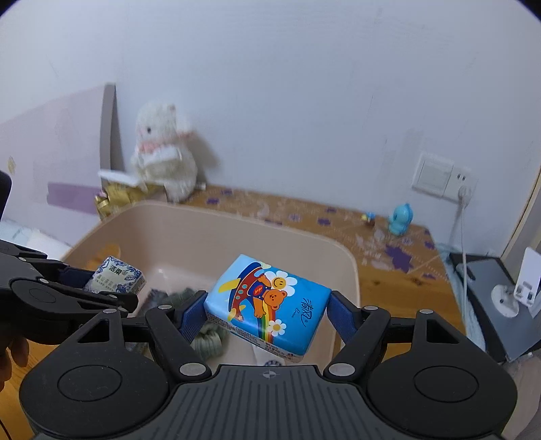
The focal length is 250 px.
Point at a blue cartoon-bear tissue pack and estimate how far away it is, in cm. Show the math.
Position in the image: (269, 306)
Opposite edges: (249, 341), (280, 269)
Apparent size = √((280 - 249)² + (341 - 269)²) = 78 px
True size ≈ 4.1 cm
Distance from the camera = focal length · true size / apparent size = 250 · 4.1 / 78 = 13.1 cm
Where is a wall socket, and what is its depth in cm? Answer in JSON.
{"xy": [461, 176], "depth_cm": 46.2}
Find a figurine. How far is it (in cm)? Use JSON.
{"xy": [401, 219], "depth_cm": 49.0}
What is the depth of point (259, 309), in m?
0.119
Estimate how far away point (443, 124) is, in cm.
41.7
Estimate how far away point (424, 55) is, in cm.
34.4
